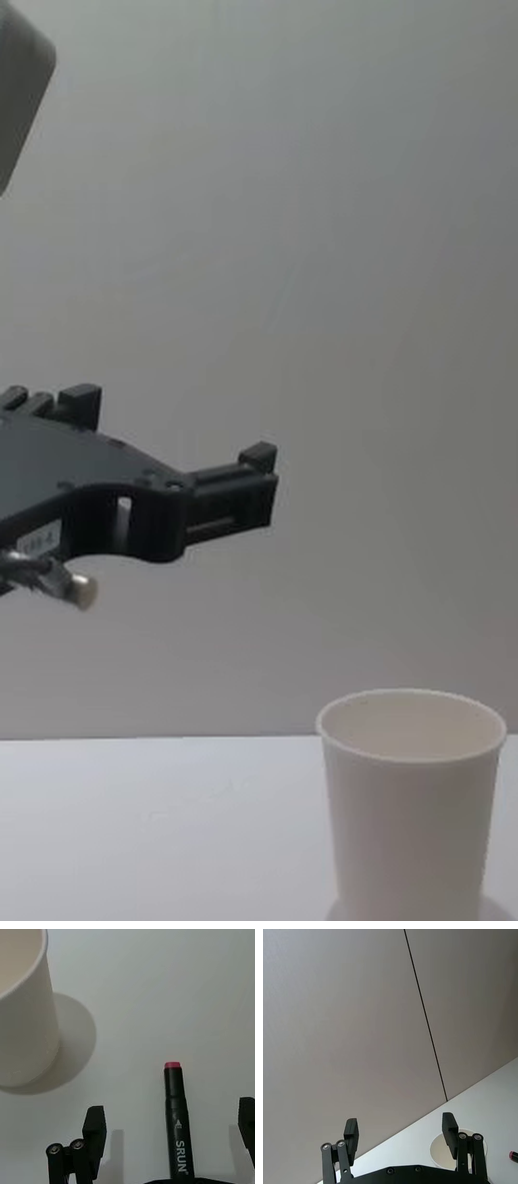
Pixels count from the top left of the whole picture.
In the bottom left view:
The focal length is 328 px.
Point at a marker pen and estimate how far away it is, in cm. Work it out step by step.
Pixel: (176, 1103)
Opposite edges: (166, 1121), (189, 1120)
Apparent size = √((189 − 166)² + (1121 − 1120)²) = 23 px
Physical size ≈ 1.5 cm
Depth = focal length × physical size ÷ apparent size = 328 × 1.5 ÷ 23 = 21.4 cm
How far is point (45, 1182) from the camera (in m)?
0.222
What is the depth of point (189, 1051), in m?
0.269
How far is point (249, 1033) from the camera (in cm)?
27.8
